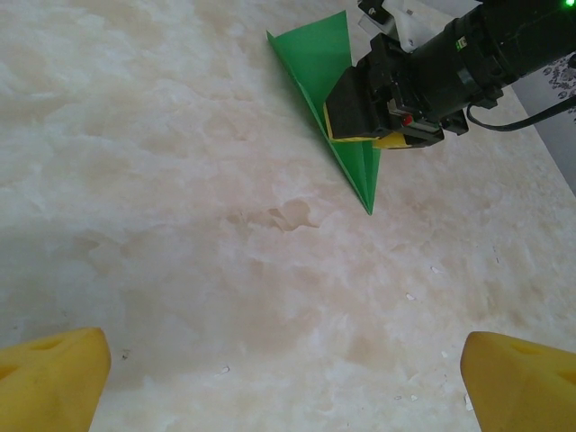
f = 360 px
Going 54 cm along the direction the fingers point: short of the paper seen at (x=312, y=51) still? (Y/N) N
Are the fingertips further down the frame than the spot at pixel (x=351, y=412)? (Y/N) N
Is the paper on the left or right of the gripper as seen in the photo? Right
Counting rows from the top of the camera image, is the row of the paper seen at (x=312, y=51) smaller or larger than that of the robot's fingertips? Smaller
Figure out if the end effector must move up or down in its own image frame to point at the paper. Up
